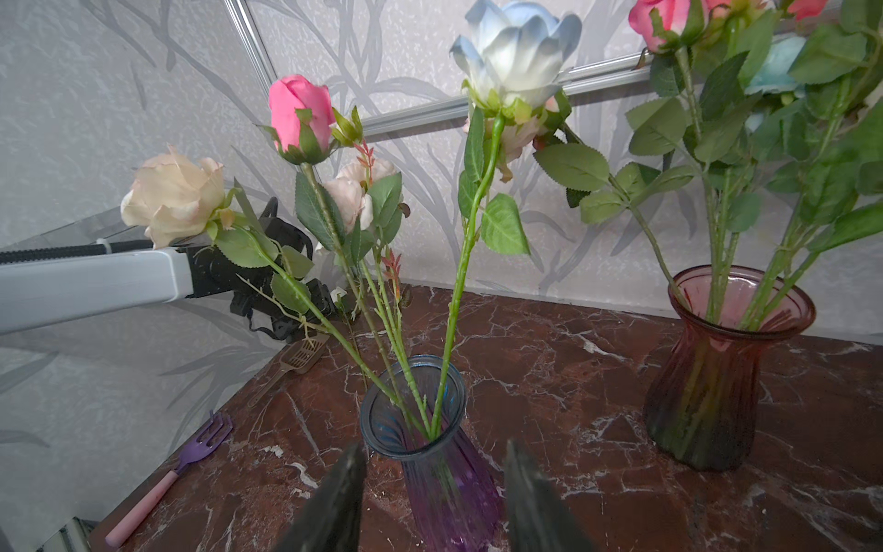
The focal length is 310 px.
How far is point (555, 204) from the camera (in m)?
0.597
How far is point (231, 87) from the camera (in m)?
0.696
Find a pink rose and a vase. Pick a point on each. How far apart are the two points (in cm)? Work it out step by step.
Pink rose: at (295, 94), depth ≈ 23.7 cm
Vase: at (700, 405), depth ≈ 33.5 cm
Difference in the image plane ≈ 47.3 cm
Depth difference = 33.5 − 23.7 = 9.8 cm
Total distance = √(difference in the image plane² + depth difference²) = √(47.3² + 9.8²) = 48.3 cm
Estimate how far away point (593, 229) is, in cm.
58.9
